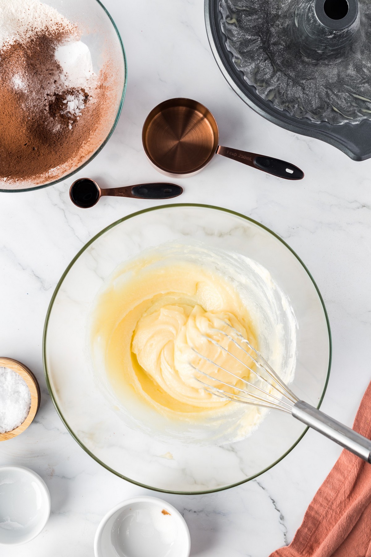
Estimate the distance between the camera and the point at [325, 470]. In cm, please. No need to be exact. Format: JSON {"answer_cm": 62}
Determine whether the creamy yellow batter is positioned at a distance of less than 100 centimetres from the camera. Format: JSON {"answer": true}
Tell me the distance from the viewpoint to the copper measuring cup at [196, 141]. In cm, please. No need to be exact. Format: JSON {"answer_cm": 60}
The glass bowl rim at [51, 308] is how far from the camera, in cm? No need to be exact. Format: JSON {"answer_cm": 53}
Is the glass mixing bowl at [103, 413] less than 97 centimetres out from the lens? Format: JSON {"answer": true}
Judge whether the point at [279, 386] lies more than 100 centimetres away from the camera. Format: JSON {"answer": false}
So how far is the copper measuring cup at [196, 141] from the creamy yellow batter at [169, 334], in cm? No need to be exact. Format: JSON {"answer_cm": 20}
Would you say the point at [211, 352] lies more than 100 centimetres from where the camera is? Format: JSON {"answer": false}
